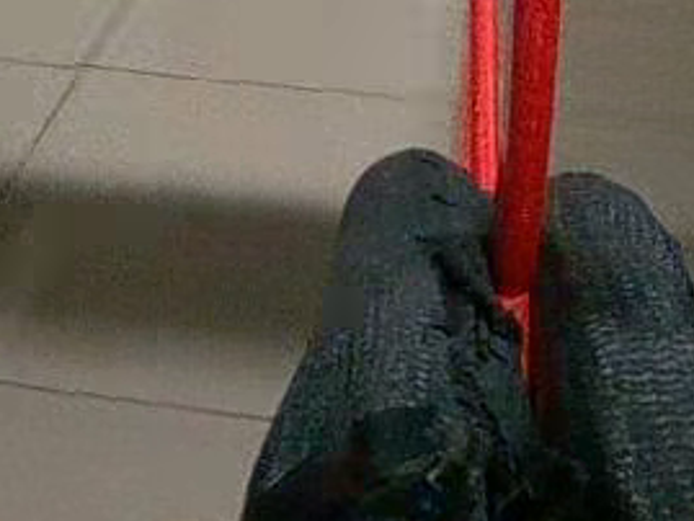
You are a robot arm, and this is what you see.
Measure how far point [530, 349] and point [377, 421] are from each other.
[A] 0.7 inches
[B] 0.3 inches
A
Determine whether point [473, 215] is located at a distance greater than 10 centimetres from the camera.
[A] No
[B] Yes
A
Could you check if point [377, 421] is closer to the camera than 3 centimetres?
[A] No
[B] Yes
A
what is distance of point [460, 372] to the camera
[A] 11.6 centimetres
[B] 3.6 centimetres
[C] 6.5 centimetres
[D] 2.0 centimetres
C
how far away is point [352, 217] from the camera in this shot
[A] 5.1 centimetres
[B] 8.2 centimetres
B
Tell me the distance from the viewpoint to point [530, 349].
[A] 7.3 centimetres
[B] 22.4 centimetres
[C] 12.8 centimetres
A
